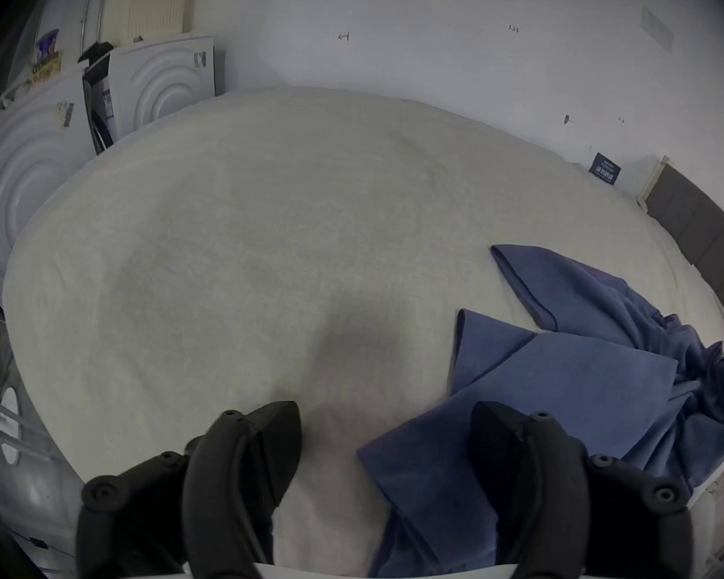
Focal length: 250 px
From where the camera stands, is the point at (372,245) or the point at (482,323) closer?
1) the point at (482,323)
2) the point at (372,245)

1

Relative to the camera, is the point at (472,187) farther off than the point at (368,489)?
1) No
2) Yes

2

From where this photo was taken, how far away is the point at (255,358)?
1) 12.3 cm
2) 6.0 cm

1

Tell me: the point at (445,445) or the point at (308,179), which is nearer the camera?
1) the point at (445,445)
2) the point at (308,179)

1

Quick check: how far is the point at (472,187) from the point at (445,445)?
1) 28.1 cm
2) 14.8 cm

1

